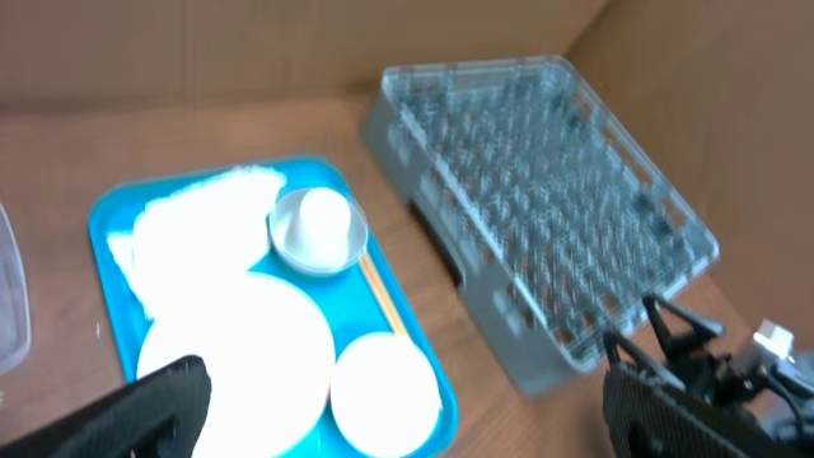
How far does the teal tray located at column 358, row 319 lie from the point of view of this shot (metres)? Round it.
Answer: 0.51m
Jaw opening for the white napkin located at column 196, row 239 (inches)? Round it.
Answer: 4in
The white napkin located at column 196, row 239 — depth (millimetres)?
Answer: 444mm
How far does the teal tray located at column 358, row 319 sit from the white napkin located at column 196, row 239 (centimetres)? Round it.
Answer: 21cm
